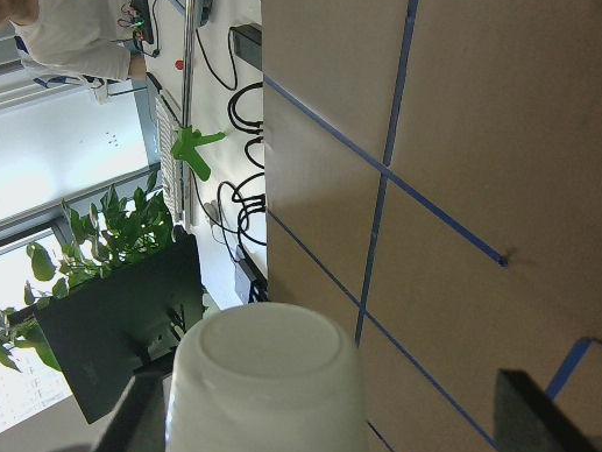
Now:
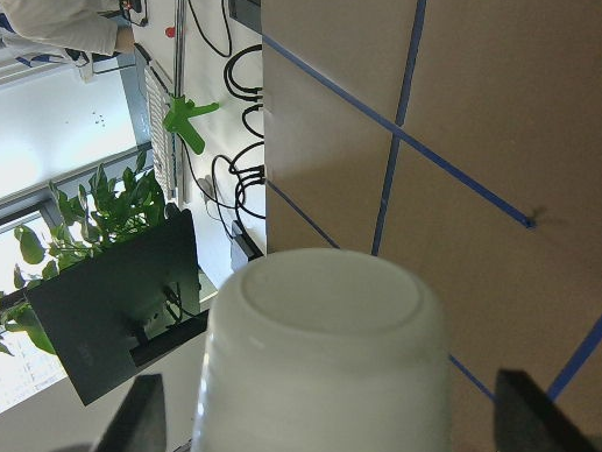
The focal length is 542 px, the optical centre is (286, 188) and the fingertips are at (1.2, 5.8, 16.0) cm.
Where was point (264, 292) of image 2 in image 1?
[218, 342]
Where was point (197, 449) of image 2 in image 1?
out of view
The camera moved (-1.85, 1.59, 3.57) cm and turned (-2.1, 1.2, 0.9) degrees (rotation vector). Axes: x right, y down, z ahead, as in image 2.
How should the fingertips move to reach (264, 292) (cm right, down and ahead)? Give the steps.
Same point in image 1: (218, 342)
Lens distortion: small
Corrected for the turn = (218, 342) rotated by (2.1, -1.2, -0.9) degrees = (209, 322)
Parallax in x = 209 - 264 = -55 px
Pixels from centre = 209 - 286 = -77 px
Depth = (focal length · move right - pixels from centre · move ahead) / parallax = (542 · (-1.85) - (-77) · 3.57) / (-55) = (-1002.7 - (-274.89)) / (-55) = -727.81 / (-55) = 13.2 cm
Right of the camera = (x - centre x) · depth / focal length = (264 - 286) · 13.2 / 542 = -0.5 cm
Down from the camera = (y - centre y) · depth / focal length = (292 - 188) · 13.2 / 542 = 2.5 cm
Offset = (right, down, depth) - fingertips = (-0.5, 2.5, 13.2) - (1.2, 5.8, 16.0) = (-1.7, -3.3, -2.8) cm
Is that point where the fingertips would close? no
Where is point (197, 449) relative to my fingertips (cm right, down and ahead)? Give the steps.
Same point in image 1: out of view, so can't triangulate
Estimated depth ≈ 14.1 cm
Right of the camera = (x - centre x) · depth / focal length = (197 - 286) · 14.1 / 542 = -2.3 cm
Down from the camera = (y - centre y) · depth / focal length = (449 - 188) · 14.1 / 542 = 6.8 cm
Offset = (right, down, depth) - fingertips = (-2.3, 6.8, 14.1) - (1.2, 5.8, 16.0) = (-3.5, 1.0, -1.9) cm
Is that point where the fingertips would close? maybe
